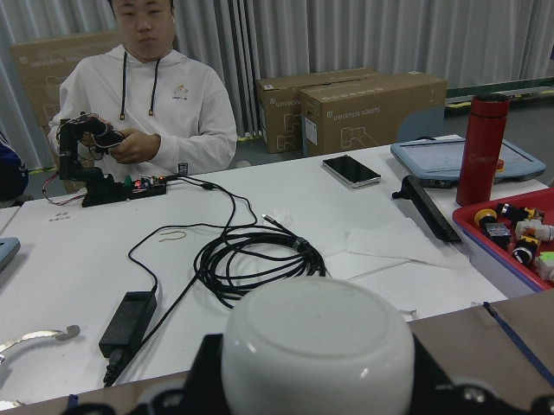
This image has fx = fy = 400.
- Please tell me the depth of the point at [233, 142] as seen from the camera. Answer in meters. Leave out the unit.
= 1.395
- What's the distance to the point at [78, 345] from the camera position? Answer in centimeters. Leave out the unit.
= 58.5
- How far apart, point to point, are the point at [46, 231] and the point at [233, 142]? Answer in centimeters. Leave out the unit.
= 68.3
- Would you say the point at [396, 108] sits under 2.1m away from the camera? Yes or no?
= No
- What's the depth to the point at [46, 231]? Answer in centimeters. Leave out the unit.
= 87.9
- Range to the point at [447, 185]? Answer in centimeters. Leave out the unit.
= 87.6
